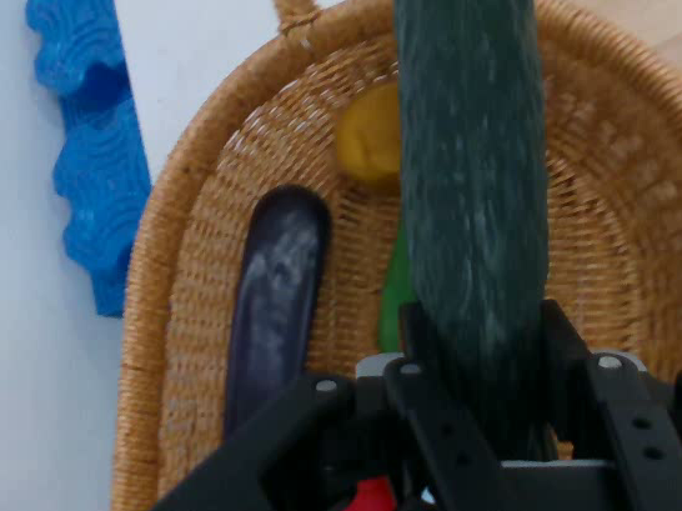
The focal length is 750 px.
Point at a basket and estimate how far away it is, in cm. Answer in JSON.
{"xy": [195, 334], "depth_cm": 35.1}
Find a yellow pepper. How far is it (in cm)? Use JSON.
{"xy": [366, 134], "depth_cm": 30.8}
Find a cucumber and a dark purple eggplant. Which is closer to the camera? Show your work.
Cucumber: at (475, 185), depth ~ 16.7 cm
Dark purple eggplant: at (275, 305), depth ~ 33.5 cm
Compare the depths: 16.7 < 33.5
Answer: cucumber
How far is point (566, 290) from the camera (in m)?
0.328
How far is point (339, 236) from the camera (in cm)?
36.4
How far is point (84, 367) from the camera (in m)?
0.532
